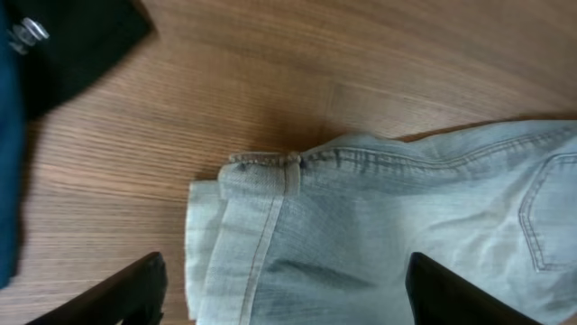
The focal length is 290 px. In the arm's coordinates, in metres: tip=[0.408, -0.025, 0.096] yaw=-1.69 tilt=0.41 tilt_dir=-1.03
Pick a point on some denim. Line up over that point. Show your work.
Denim: pixel (311, 220)
Going straight down, the gripper lands at: (236, 183)
Gap right in the picture ≈ 0.053 m
Gap up in the picture ≈ -0.034 m
Picture right, in the arm's axes = (cos(yaw), sin(yaw)) = (cos(-1.69), sin(-1.69)) = (-0.119, -0.993)
Picture up, in the arm's axes = (-sin(yaw), cos(yaw)) = (0.993, -0.119)
Move = gap right × picture right + gap up × picture up = 0.053 × (-0.119, -0.993) + (-0.034) × (0.993, -0.119) = (-0.040, -0.049) m
Goal = tip + move = (0.408, -0.025) + (-0.040, -0.049) = (0.368, -0.074) m
Distance to move = √((-0.040)² + (-0.049)²) = 0.063 m
Lined up before the move (within 0.02 m)? 0.063 ≥ 0.02, so no
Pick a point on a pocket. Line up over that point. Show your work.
Pocket: pixel (547, 212)
Going straight down, the gripper lands at: (236, 183)
Gap right in the picture ≈ 0.321 m
Gap up in the picture ≈ -0.059 m
Picture right, in the arm's axes = (cos(yaw), sin(yaw)) = (cos(-1.69), sin(-1.69)) = (-0.119, -0.993)
Picture up, in the arm's axes = (-sin(yaw), cos(yaw)) = (0.993, -0.119)
Move = gap right × picture right + gap up × picture up = 0.321 × (-0.119, -0.993) + (-0.059) × (0.993, -0.119) = (-0.097, -0.312) m
Goal = tip + move = (0.408, -0.025) + (-0.097, -0.312) = (0.311, -0.337) m
Distance to move = √((-0.097)² + (-0.312)²) = 0.327 m
Lined up before the move (within 0.02 m)? 0.327 ≥ 0.02, so no
